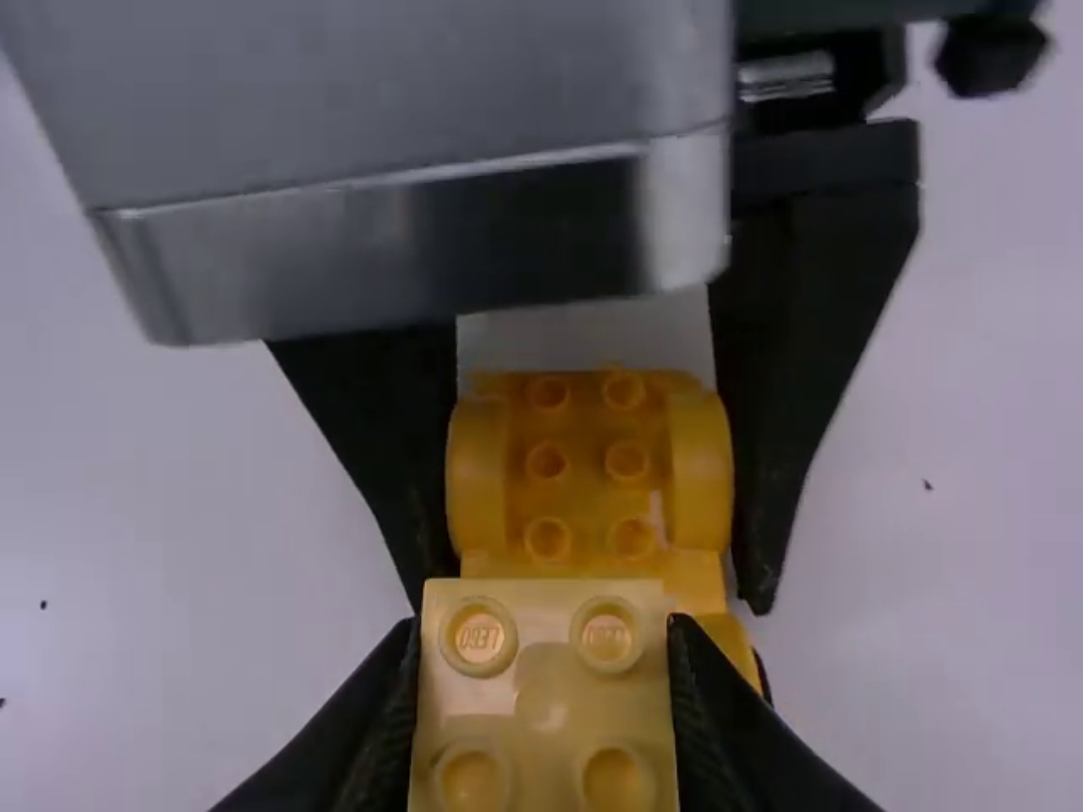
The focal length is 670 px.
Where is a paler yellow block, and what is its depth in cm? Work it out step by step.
Position in the image: (544, 684)
Edges: (418, 695), (669, 695)
Span in pixels = 669 − 418 = 251 px
Actual span ≈ 3.2 cm
Depth = focal length × actual span / span in pixels = 670 × 3.2 / 251 = 8.5 cm
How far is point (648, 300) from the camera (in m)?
0.183
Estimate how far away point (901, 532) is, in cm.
15.0
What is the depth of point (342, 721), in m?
0.065
